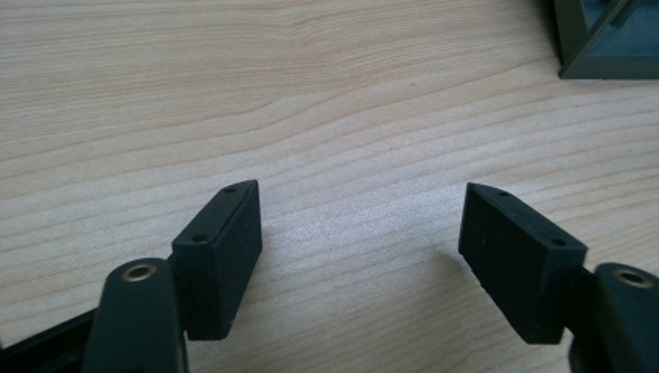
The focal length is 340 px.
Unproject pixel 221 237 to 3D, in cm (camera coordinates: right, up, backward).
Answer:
(-2.2, -1.0, -6.7)

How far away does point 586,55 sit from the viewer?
0.486 ft

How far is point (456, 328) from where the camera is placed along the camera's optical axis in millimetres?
102

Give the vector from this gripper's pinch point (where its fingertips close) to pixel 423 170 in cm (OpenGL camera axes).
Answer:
(2.6, 1.4, -1.5)

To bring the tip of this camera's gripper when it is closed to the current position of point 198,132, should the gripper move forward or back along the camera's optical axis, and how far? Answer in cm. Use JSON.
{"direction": "forward", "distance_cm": 1.8}

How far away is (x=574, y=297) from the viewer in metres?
0.063

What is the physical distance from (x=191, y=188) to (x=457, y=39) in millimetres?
144

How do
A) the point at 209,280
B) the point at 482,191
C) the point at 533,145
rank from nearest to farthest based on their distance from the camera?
the point at 209,280 → the point at 482,191 → the point at 533,145

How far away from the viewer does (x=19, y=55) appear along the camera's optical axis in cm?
14.6

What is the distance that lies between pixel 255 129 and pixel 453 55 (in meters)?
0.102

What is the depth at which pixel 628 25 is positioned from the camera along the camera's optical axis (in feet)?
0.492

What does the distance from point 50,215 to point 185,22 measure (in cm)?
10.6

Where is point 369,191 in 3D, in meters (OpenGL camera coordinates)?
(0.014, -0.002, -0.123)

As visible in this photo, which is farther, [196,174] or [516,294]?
[196,174]

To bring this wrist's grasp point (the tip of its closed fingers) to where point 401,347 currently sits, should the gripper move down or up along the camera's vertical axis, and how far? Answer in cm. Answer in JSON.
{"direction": "down", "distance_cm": 4.0}

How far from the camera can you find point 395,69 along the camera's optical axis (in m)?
0.155

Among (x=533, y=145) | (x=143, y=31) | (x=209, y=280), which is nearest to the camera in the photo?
(x=209, y=280)

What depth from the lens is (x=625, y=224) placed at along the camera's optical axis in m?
0.121

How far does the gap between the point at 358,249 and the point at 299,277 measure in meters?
0.022

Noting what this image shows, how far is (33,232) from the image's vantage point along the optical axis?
4.29 inches

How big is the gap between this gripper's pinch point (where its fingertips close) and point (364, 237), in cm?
1.0

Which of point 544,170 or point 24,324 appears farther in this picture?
point 544,170

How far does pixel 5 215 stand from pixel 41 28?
0.097 metres

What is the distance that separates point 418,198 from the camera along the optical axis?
0.123m

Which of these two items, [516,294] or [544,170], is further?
[544,170]

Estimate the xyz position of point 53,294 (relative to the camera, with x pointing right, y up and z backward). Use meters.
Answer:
(-0.083, -0.032, -0.101)

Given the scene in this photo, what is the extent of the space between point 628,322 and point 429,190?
0.252 feet
